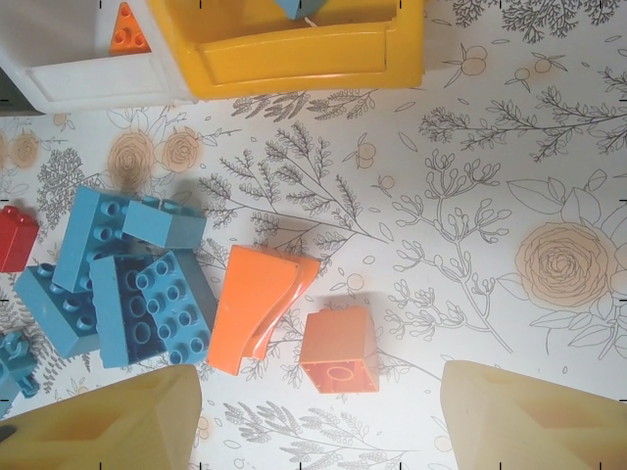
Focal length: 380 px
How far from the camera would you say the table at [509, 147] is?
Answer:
181 millimeters
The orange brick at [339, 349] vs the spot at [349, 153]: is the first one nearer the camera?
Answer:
yes
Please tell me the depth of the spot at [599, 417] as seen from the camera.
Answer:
64 millimeters
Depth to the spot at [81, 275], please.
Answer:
240 millimeters
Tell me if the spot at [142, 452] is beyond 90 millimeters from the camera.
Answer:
no
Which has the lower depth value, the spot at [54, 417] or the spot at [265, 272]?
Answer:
the spot at [54, 417]
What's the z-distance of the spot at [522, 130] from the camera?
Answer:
179 millimeters
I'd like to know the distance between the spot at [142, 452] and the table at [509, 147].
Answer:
186 millimeters
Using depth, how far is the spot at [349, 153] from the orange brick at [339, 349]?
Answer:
102 millimeters
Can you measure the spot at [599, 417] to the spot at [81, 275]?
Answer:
264 millimeters
